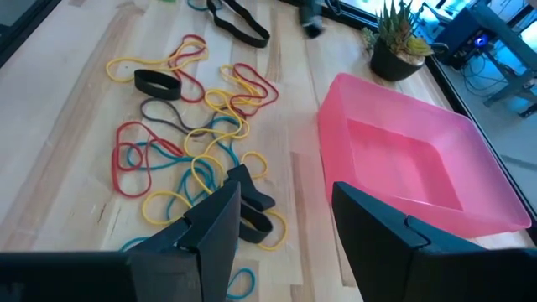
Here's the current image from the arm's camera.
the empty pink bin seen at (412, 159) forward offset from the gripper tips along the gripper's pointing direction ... 12 in
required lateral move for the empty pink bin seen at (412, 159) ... right
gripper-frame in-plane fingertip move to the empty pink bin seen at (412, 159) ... right by 9 in / down by 4 in
